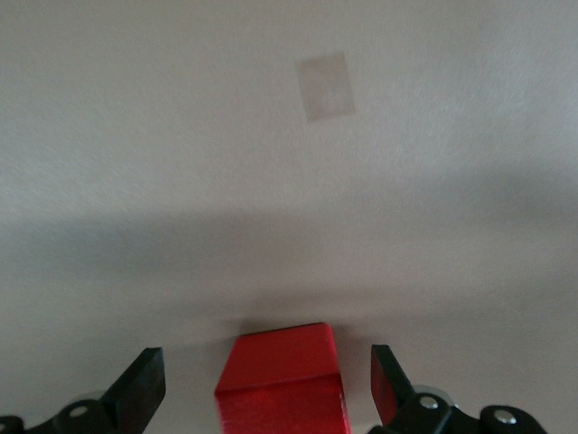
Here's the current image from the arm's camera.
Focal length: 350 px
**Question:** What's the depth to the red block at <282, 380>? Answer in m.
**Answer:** About 0.132m

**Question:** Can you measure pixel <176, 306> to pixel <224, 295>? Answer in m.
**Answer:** About 0.025m

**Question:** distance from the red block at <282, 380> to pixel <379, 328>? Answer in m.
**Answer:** About 0.065m

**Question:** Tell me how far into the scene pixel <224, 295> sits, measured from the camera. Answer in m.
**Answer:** About 0.174m

